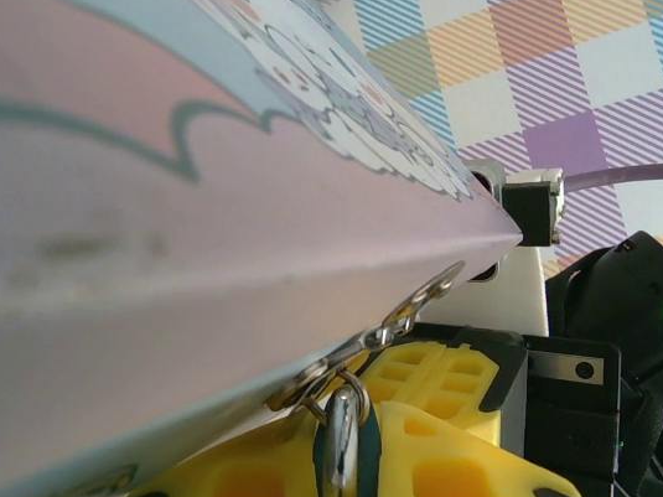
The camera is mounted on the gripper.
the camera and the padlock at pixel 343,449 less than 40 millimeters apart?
No.
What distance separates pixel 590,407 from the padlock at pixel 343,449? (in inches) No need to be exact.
Approximately 5 inches.
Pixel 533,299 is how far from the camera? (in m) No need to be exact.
Approximately 0.18 meters.
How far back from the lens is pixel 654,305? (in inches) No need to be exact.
Approximately 8 inches.
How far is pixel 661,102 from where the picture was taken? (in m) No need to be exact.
Approximately 0.59 meters.
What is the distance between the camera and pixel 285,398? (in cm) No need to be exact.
Approximately 8 centimeters.
